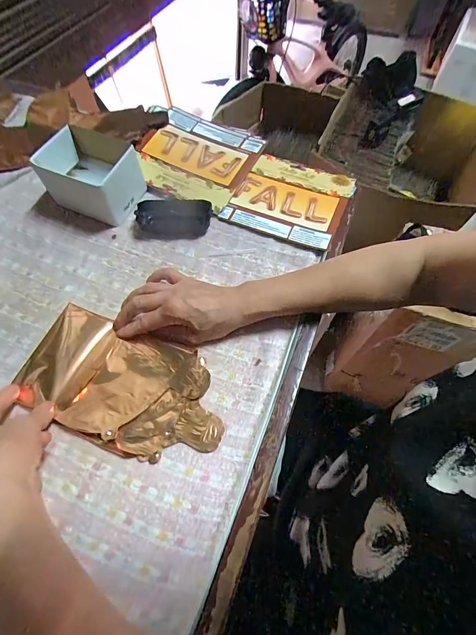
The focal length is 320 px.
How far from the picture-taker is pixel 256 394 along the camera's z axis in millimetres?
373

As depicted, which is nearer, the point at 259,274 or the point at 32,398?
the point at 32,398

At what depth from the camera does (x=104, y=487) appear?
1.078 feet

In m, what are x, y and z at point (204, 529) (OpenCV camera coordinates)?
(-0.032, 0.205, 0.309)

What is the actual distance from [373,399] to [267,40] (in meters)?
1.253

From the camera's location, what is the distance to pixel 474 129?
3.371 feet

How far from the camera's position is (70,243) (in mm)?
470

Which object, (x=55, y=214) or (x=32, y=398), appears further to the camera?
(x=55, y=214)

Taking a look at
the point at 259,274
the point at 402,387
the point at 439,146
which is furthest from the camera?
the point at 439,146

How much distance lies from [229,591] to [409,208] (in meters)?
0.853

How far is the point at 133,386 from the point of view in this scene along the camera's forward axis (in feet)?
1.213

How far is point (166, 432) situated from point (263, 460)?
108 mm

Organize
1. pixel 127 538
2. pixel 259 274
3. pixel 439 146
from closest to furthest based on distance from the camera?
1. pixel 127 538
2. pixel 259 274
3. pixel 439 146

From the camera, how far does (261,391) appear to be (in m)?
0.373

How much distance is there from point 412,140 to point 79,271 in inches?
46.04

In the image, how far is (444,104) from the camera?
3.238 ft

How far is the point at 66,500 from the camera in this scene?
12.68 inches

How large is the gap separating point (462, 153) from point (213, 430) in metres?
1.286

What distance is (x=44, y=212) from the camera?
487mm

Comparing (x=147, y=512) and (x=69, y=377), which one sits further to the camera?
(x=69, y=377)

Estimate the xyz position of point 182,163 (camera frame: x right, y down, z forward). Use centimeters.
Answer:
(-9.2, -25.3, 52.6)

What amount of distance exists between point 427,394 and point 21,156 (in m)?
0.682

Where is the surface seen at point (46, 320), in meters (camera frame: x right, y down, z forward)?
(-0.250, 0.005, 0.417)
